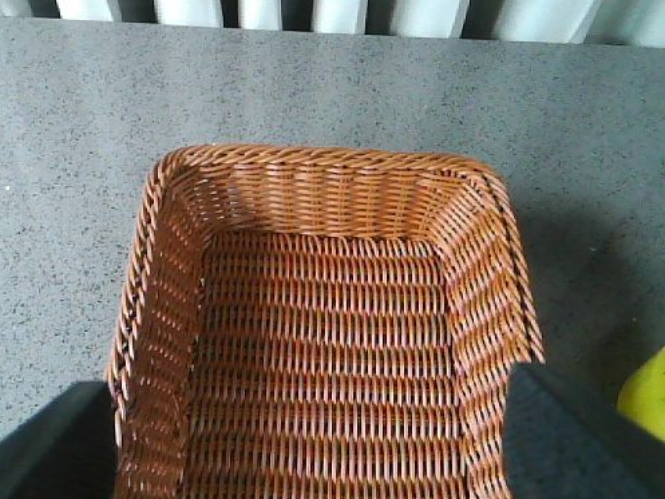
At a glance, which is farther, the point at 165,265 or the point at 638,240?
the point at 638,240

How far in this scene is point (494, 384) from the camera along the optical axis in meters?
0.394

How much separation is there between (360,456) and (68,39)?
0.455m

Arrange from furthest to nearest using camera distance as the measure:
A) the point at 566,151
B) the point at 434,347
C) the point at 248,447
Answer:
the point at 566,151, the point at 434,347, the point at 248,447

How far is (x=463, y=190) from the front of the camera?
46.4cm

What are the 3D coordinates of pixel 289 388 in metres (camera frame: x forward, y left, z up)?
(0.414, 0.027, -0.088)

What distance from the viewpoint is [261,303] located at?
1.469 feet

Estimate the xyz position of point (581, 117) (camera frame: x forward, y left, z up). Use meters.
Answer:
(0.603, -0.227, 0.121)

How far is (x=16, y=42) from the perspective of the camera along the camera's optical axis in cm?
59.0

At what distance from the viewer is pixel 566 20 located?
634 millimetres

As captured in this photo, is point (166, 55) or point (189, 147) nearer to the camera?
point (189, 147)

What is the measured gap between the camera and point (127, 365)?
35.5 centimetres

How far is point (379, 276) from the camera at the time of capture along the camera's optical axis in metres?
0.467

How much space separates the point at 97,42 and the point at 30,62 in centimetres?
6.1

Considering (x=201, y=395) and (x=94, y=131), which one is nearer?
(x=201, y=395)

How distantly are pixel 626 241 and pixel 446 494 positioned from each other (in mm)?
262

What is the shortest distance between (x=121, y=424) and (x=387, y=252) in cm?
22.4

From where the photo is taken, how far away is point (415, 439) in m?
0.402

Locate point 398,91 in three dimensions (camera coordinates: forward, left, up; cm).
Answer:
(59.9, -6.0, 14.4)

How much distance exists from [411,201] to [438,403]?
0.143m

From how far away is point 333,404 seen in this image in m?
0.410

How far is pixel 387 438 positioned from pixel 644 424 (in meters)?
0.154

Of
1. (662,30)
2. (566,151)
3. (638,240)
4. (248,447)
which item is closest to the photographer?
(248,447)
